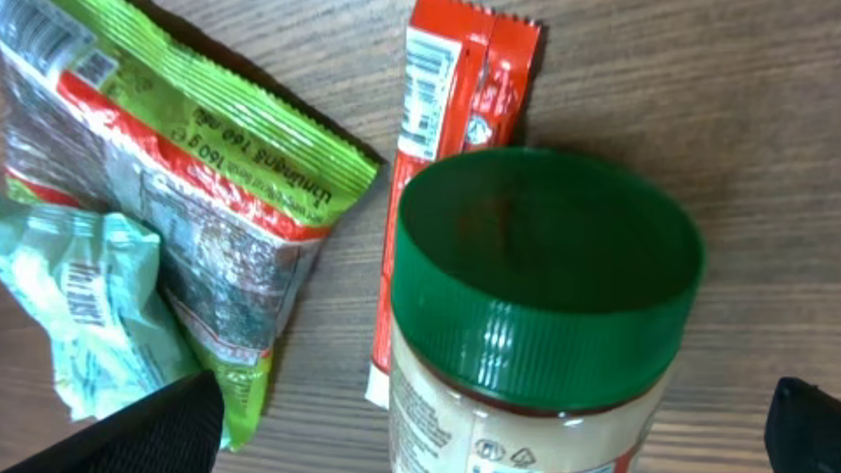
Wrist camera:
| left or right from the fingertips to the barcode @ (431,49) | left |
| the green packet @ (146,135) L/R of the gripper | left |
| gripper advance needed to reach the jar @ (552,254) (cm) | 2.2 |
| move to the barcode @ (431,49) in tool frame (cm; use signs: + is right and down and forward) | [-1.6, -4.4, 7.7] |
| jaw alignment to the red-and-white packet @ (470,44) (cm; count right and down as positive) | [-0.6, -4.6] |
